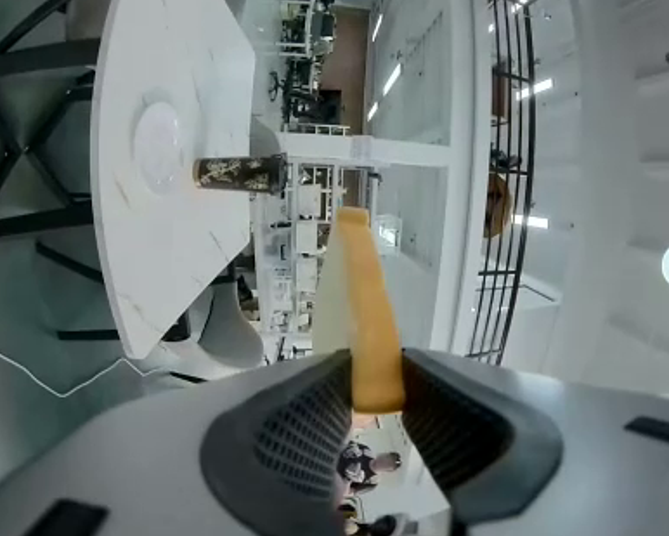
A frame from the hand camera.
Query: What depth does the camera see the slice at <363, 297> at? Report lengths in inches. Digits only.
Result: 4.8
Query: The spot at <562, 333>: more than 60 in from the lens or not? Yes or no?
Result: yes
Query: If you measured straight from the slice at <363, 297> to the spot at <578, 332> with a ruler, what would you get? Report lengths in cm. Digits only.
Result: 472.5
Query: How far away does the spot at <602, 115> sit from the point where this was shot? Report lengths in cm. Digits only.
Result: 207.4
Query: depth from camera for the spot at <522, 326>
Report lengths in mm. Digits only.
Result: 3419
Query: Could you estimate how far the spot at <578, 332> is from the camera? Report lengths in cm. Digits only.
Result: 299.7
